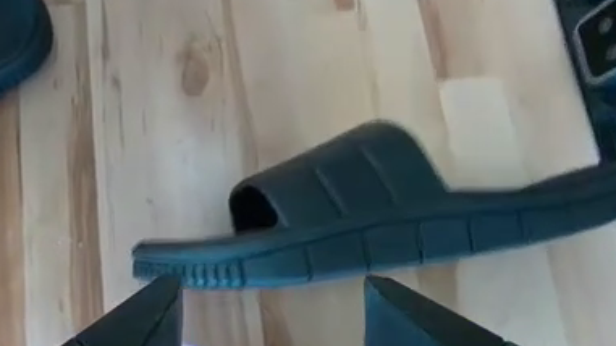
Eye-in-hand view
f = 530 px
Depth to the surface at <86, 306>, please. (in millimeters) 270
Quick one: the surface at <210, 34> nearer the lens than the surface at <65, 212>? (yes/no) No.
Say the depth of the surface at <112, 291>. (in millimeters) 275
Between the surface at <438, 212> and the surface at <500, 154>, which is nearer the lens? surface at <438, 212>
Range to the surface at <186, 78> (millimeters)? 323
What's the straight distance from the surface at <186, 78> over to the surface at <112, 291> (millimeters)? 137
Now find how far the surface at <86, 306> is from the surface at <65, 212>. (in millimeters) 56
